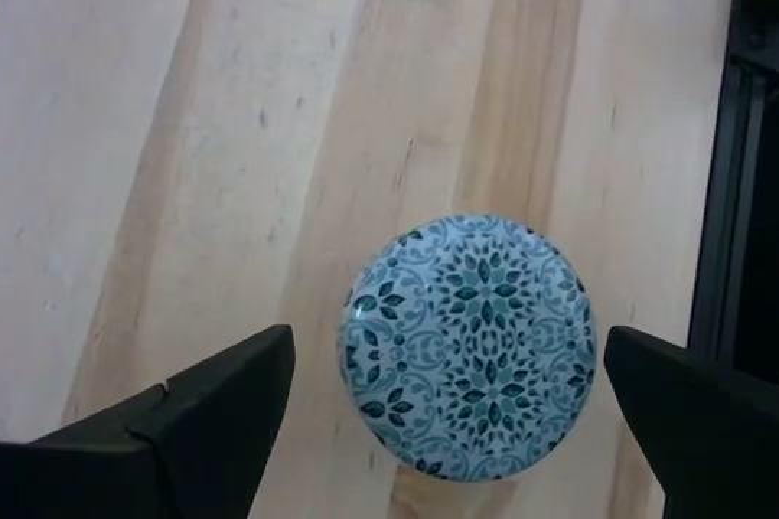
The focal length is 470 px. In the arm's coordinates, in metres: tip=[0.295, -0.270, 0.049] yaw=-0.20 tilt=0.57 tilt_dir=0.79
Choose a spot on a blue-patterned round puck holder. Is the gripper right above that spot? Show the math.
Blue-patterned round puck holder: pixel (472, 346)
Where the gripper would land: (454, 345)
Error right in the image ≈ 0.000 m
Error up in the image ≈ 0.000 m
Image right, in the arm's axes = (cos(yaw), sin(yaw)) = (cos(-0.20), sin(-0.20)) = (0.980, -0.199)
Image up, in the arm's axes = (-sin(yaw), cos(yaw)) = (0.199, 0.980)
Move = error right × image right + error up × image up = 0.000 × (0.980, -0.199) + 0.000 × (0.199, 0.980) = (0.000, 0.000) m
Target = tip + move = (0.295, -0.270) + (0.000, 0.000) = (0.295, -0.270) m
Length of the move = √(0.000² + 0.000²) = 0.000 m
Lined up (within 0.02 m)? 0.000 < 0.02, so yes
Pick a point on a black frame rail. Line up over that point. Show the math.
Black frame rail: pixel (732, 189)
Where the gripper would land: (454, 345)
Error right in the image ≈ 0.123 m
Error up in the image ≈ 0.053 m
Image right, in the arm's axes = (cos(yaw), sin(yaw)) = (cos(-0.20), sin(-0.20)) = (0.980, -0.199)
Image up, in the arm's axes = (-sin(yaw), cos(yaw)) = (0.199, 0.980)
Move = error right × image right + error up × image up = 0.123 × (0.980, -0.199) + 0.053 × (0.199, 0.980) = (0.131, 0.027) m
Target = tip + move = (0.295, -0.270) + (0.131, 0.027) = (0.426, -0.243) m
Length of the move = √(0.131² + 0.027²) = 0.134 m
Lined up to begin with (within 0.02 m)? 0.134 ≥ 0.02, so no
